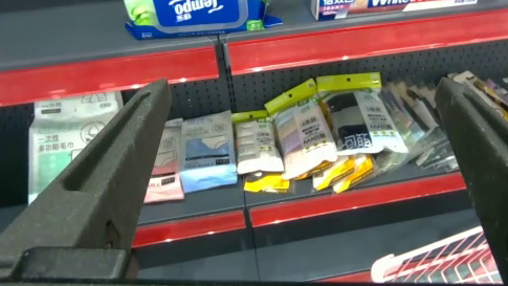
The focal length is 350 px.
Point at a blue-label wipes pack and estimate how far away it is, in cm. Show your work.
Location: (208, 160)
Opposite edges: (184, 154), (233, 149)
Size in the image = sqrt((233 - 184)**2 + (154 - 149)**2) = 49 px
Actual size ~ 10.9 cm
Depth = focal length * actual size / size in the image = 350 * 10.9 / 49 = 77.9 cm
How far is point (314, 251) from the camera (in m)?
1.015
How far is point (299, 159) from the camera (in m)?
0.739
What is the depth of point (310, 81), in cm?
84.3
